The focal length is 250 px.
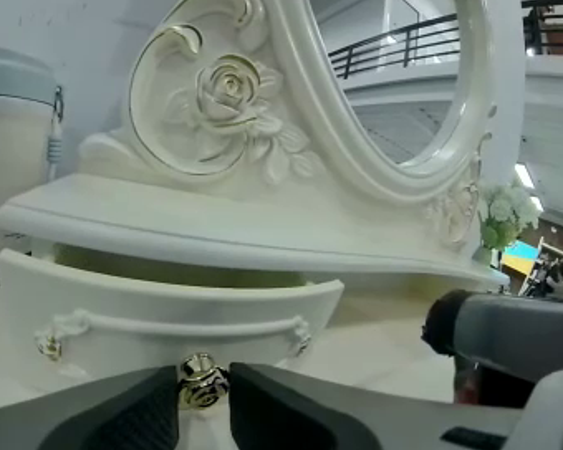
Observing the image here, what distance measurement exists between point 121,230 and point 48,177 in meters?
0.148

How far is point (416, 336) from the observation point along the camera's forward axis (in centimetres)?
29.5

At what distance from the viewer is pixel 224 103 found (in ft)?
0.652

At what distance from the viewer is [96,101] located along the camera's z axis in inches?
7.58

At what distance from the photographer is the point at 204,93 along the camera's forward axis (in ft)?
0.622

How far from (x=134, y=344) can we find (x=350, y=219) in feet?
1.013

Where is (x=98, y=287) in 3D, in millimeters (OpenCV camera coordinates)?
(-71, 25, 79)

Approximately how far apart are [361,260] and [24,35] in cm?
37.4

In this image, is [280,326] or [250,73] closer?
[280,326]

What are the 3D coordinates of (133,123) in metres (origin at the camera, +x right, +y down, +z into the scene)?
(-0.118, -0.088, 0.176)

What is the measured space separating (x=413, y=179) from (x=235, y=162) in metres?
0.269

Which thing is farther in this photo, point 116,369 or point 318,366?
point 318,366

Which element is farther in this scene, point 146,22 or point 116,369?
point 146,22

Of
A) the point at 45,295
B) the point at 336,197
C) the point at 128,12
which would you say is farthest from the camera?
the point at 336,197

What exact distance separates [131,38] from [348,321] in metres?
0.385

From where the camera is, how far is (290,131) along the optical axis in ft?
0.863

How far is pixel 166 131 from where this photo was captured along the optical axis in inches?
7.78

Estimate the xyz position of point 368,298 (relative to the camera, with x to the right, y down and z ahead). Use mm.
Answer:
(128, 104, 361)

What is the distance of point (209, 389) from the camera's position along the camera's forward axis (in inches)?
3.61

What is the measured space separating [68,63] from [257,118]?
0.666 feet

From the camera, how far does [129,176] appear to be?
0.191m

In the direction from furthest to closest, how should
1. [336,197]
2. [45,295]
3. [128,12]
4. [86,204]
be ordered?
[336,197], [128,12], [86,204], [45,295]

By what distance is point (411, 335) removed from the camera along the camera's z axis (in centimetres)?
29.5
